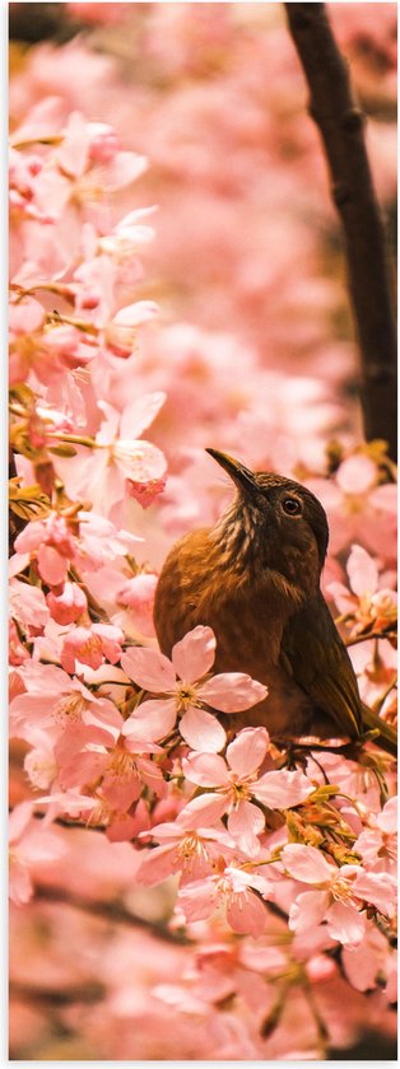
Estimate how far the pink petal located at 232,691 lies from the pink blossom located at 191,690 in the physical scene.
roughly 0.013 m
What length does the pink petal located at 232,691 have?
roughly 0.021 m
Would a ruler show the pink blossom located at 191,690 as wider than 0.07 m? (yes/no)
no
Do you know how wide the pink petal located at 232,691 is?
roughly 0.012 m
